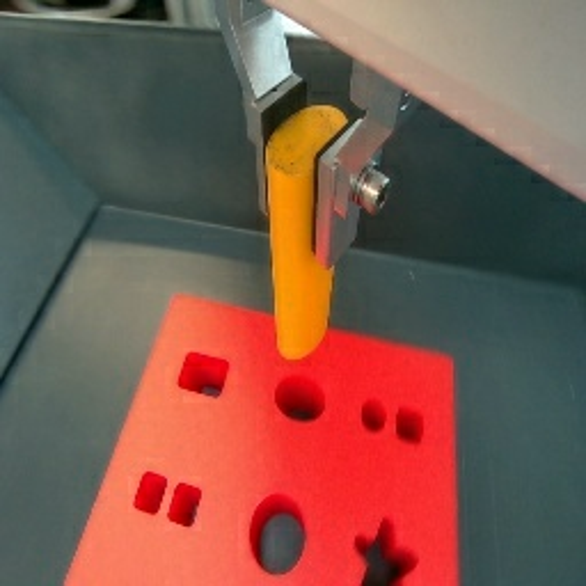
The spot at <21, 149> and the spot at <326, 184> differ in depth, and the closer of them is the spot at <326, 184>.
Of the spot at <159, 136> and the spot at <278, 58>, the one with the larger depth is the spot at <159, 136>.
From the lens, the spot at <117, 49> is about 12.9 inches away.
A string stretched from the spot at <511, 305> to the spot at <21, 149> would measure 20.5 inches.
